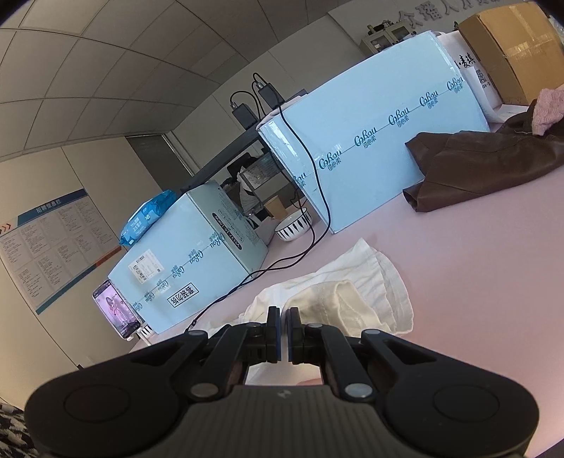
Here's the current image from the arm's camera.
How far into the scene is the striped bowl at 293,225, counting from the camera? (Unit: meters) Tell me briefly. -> About 0.704 m from the camera.
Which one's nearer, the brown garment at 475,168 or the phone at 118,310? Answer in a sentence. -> It's the brown garment.
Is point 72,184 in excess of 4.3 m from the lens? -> no
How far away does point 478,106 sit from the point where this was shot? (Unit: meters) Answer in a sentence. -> I'd say 0.409 m.
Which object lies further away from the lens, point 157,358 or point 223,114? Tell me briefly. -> Point 223,114, I'd say.
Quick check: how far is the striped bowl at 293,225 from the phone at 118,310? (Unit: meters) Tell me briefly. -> Around 0.546 m.
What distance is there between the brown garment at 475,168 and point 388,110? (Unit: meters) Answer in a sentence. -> It comes to 0.234 m.
